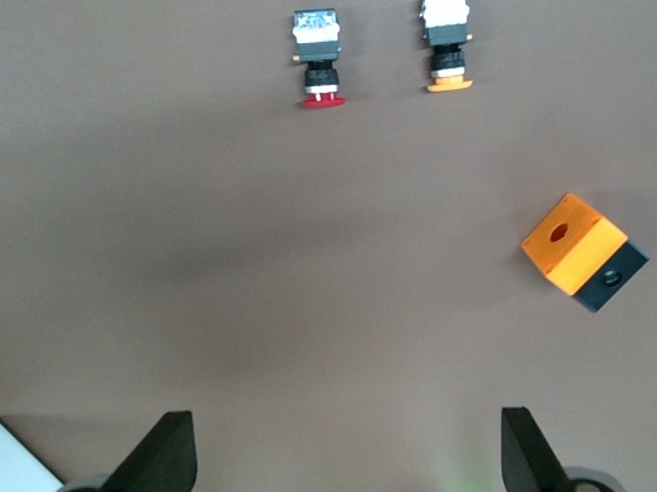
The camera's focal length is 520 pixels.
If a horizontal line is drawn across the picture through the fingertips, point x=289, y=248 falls above it.
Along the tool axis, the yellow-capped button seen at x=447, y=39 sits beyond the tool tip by 0.28 m.
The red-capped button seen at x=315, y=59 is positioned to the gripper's left.
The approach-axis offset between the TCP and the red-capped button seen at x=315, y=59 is 0.28 m.
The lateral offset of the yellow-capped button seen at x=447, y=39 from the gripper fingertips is 0.07 m to the right.
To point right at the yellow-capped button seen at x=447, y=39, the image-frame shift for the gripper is up.
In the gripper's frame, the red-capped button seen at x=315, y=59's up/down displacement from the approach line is 0.17 m up.
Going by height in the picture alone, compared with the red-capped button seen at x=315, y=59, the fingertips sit lower.
